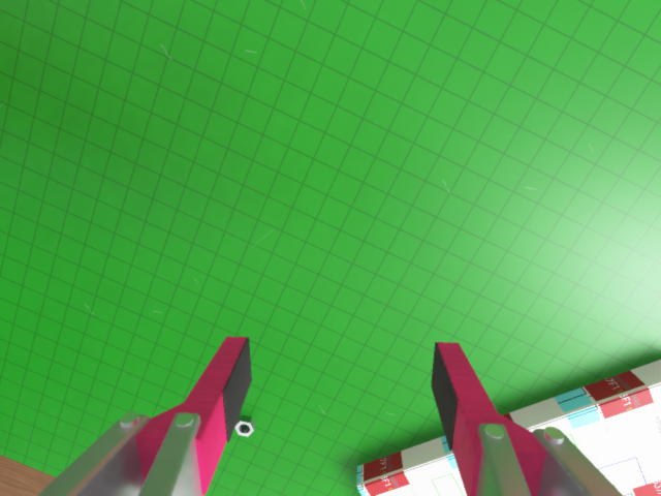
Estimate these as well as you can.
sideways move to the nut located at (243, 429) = left 7.6 cm
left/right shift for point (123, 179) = left 14.4 cm
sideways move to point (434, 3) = right 4.7 cm
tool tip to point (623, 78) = 22.3 cm
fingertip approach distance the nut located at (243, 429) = 11.7 cm
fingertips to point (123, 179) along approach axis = 12.5 cm
